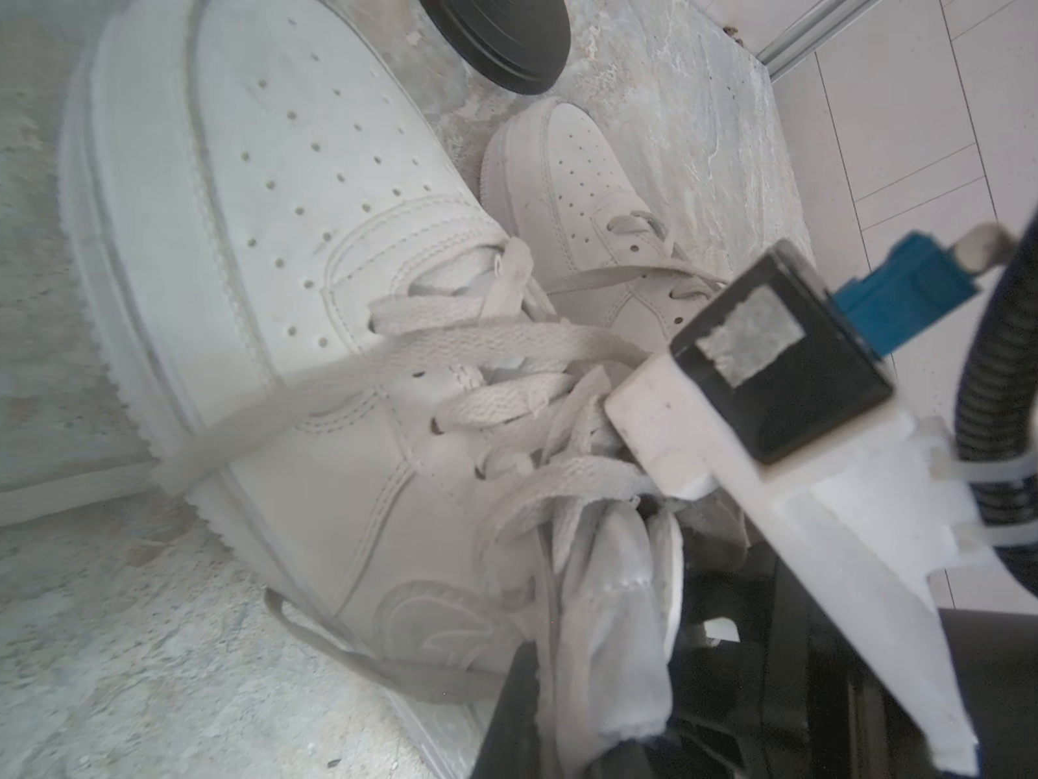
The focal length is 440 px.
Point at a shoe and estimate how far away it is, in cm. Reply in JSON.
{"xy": [341, 350], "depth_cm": 10.8}
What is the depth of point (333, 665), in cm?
15.5
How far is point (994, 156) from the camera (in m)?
0.485
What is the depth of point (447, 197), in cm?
13.8
